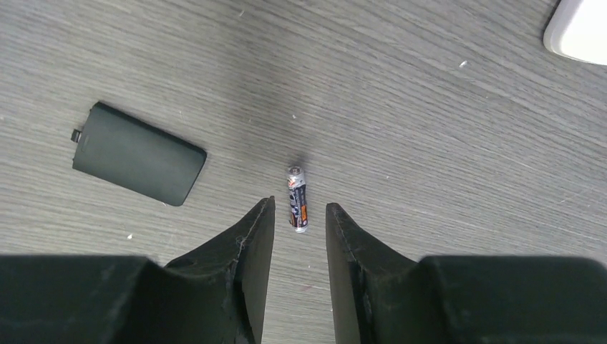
Q1. Please find the distance between the battery and the gripper's fingertips.
A: 2 cm
B: 3 cm
A1. B: 3 cm

